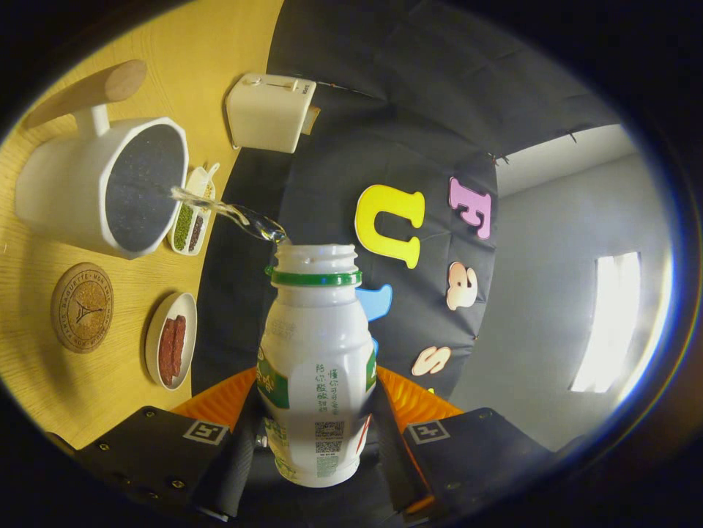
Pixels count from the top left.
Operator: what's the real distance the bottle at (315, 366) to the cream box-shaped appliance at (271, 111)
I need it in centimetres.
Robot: I'd say 46.2 centimetres.
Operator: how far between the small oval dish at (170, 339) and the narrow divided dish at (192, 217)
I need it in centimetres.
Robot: My estimate is 25.0 centimetres.
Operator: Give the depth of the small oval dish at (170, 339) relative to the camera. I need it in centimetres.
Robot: I'd say 30.4 centimetres.
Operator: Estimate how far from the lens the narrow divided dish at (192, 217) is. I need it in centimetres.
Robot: Approximately 34.8 centimetres.
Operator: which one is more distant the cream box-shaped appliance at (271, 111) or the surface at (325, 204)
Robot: I think the surface at (325, 204).
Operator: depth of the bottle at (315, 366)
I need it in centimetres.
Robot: I'd say 8.8 centimetres.
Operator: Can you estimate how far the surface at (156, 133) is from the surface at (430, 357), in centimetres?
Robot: Best guess: 116.7 centimetres.
